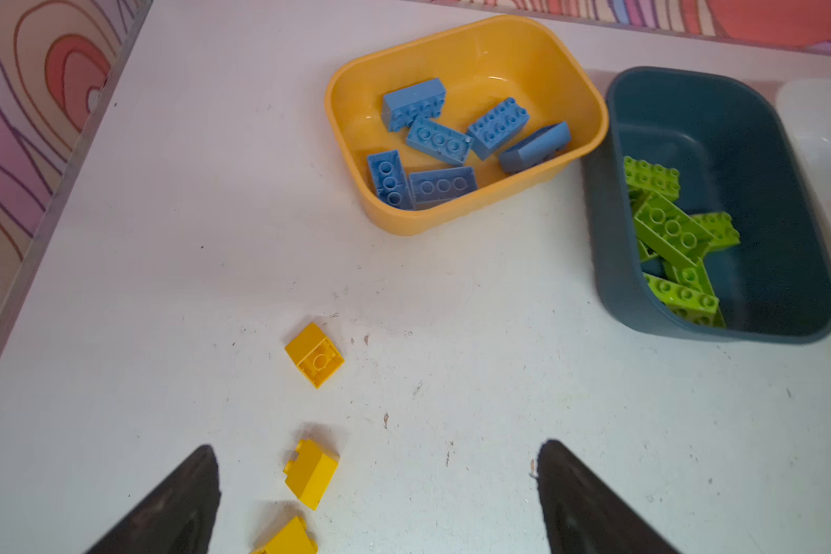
In this image, how far are the gripper's fingertips from the yellow tub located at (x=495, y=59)? Answer in centimeters. Answer: 41.8
So is the square yellow brick located at (x=312, y=351) left of the fingers, or right of them? Answer: left
Give the depth of the square yellow brick located at (x=312, y=351) relative to the camera. Answer in centimeters. Answer: 28.3
